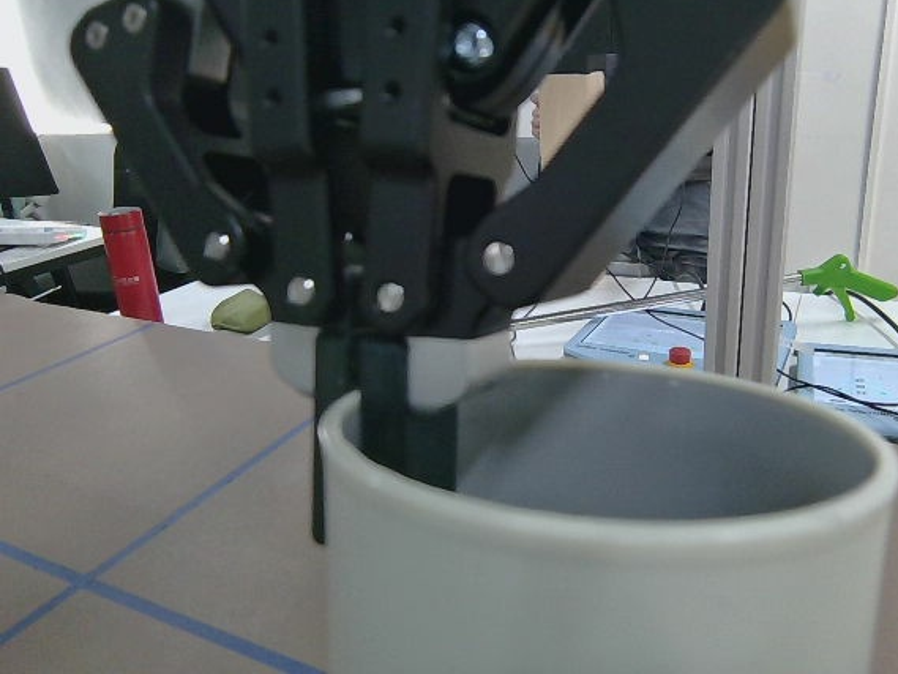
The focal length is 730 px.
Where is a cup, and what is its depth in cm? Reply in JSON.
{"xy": [682, 480], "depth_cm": 15.6}
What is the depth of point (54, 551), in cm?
55.9
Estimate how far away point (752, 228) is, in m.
0.607
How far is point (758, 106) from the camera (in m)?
0.581
